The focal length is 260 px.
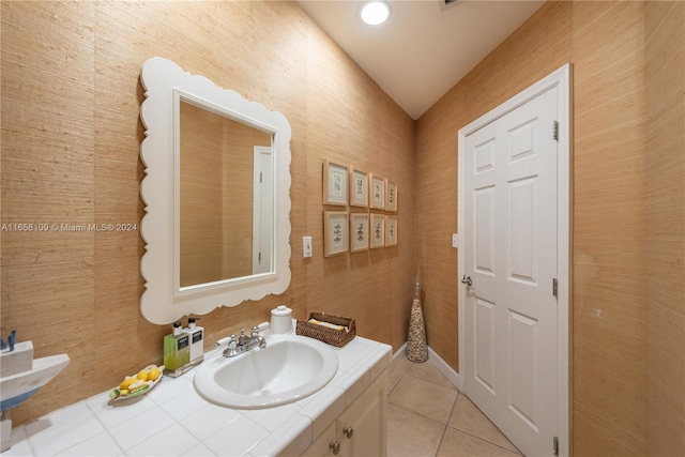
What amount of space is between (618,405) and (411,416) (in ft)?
3.66

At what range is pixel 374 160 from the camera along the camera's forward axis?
207 cm

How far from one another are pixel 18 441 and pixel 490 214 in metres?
2.15

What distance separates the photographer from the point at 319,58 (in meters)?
1.53

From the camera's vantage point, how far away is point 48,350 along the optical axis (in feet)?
2.19

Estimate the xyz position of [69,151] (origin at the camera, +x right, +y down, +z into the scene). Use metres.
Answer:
(-0.73, -0.20, 0.70)

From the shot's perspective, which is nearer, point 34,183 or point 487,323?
point 34,183

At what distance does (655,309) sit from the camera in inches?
36.0

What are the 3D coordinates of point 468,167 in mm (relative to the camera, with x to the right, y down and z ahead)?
(944, -458, 1974)

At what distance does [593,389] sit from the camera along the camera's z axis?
1151 millimetres

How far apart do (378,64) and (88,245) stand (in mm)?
1949

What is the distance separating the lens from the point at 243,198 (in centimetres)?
114

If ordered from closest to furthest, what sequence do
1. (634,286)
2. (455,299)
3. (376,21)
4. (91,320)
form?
(91,320)
(634,286)
(376,21)
(455,299)

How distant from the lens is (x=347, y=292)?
174 centimetres

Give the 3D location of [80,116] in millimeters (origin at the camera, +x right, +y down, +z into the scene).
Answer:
(-711, -305, 714)

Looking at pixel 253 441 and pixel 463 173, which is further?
pixel 463 173

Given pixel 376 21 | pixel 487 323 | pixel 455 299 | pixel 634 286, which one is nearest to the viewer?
pixel 634 286

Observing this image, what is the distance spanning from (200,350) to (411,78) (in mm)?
2225

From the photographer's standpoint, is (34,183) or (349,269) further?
(349,269)

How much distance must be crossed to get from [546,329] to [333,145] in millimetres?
1538

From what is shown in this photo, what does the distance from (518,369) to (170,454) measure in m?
1.73

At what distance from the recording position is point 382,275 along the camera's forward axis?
2.15 meters

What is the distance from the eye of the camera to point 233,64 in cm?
109
